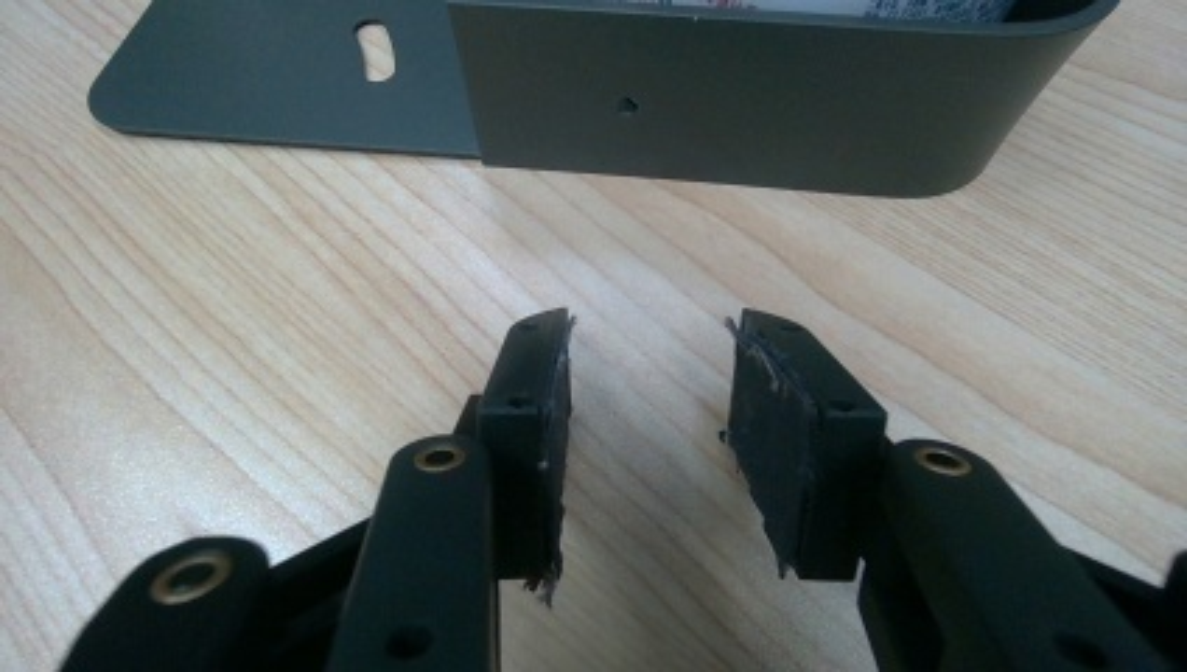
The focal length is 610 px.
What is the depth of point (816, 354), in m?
0.08
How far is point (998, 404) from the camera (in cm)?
11.3
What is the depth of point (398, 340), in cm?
12.0
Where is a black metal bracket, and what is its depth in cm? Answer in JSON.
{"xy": [768, 99], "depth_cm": 11.6}
